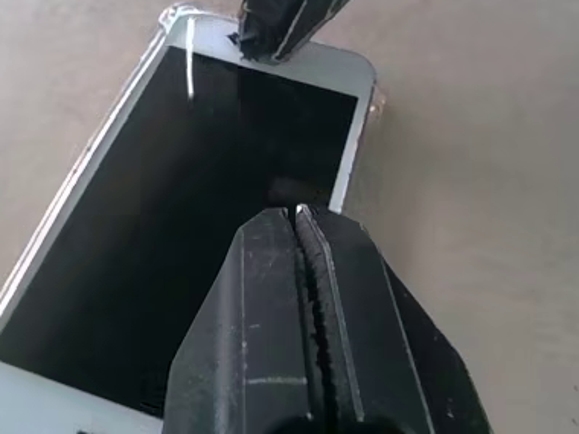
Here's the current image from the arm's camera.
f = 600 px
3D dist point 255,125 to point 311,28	2.7 cm
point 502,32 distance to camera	19.3 cm
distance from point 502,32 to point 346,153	8.4 cm
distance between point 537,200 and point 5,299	12.8 cm
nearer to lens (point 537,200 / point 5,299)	point 5,299
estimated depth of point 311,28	14.1 cm
